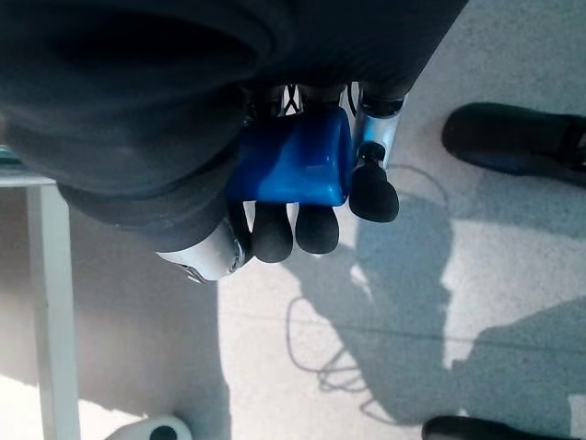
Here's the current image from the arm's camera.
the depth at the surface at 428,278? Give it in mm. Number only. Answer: 392
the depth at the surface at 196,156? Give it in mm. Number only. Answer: 62
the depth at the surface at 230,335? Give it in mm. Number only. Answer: 463
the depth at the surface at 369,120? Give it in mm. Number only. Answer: 128
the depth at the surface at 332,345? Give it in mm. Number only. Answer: 423
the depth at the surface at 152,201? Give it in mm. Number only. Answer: 69
